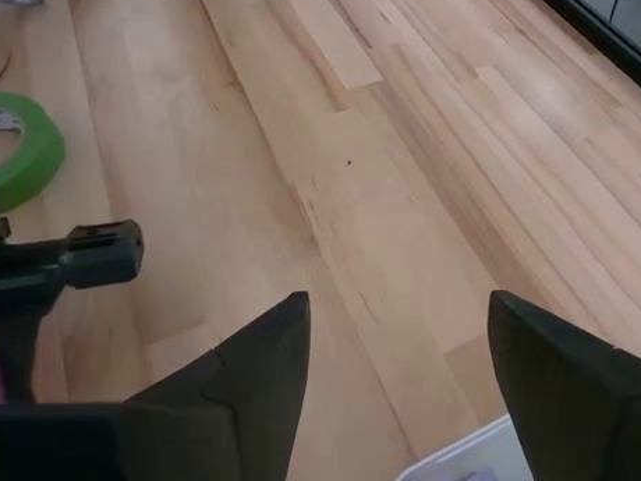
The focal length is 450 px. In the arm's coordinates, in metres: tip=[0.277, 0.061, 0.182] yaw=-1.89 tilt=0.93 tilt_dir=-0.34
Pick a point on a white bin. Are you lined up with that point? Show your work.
White bin: pixel (484, 455)
Where the gripper would land, going straight down: (369, 440)
Error right in the image ~ 0.058 m
Error up in the image ~ -0.013 m
Image right, in the arm's axes = (cos(yaw), sin(yaw)) = (cos(-1.89), sin(-1.89)) = (-0.314, -0.949)
Image up, in the arm's axes = (-sin(yaw), cos(yaw)) = (0.949, -0.314)
Move = error right * image right + error up * image up = 0.058 * (-0.314, -0.949) + (-0.013) * (0.949, -0.314) = (-0.031, -0.051) m
Target = tip + move = (0.277, 0.061) + (-0.031, -0.051) = (0.246, 0.010) m
Distance to move = sqrt((-0.031)**2 + (-0.051)**2) = 0.060 m
Lined up (within 0.02 m)? 0.060 >= 0.02, so no
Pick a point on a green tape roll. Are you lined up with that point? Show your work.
Green tape roll: pixel (0, 110)
Where the gripper would land, going straight down: (369, 440)
Error right in the image ~ -0.315 m
Error up in the image ~ 0.249 m
Image right, in the arm's axes = (cos(yaw), sin(yaw)) = (cos(-1.89), sin(-1.89)) = (-0.314, -0.949)
Image up, in the arm's axes = (-sin(yaw), cos(yaw)) = (0.949, -0.314)
Move = error right * image right + error up * image up = -0.315 * (-0.314, -0.949) + 0.249 * (0.949, -0.314) = (0.335, 0.221) m
Target = tip + move = (0.277, 0.061) + (0.335, 0.221) = (0.612, 0.282) m
Distance to move = sqrt(0.335**2 + 0.221**2) = 0.401 m
Lined up (within 0.02 m)? 0.401 >= 0.02, so no
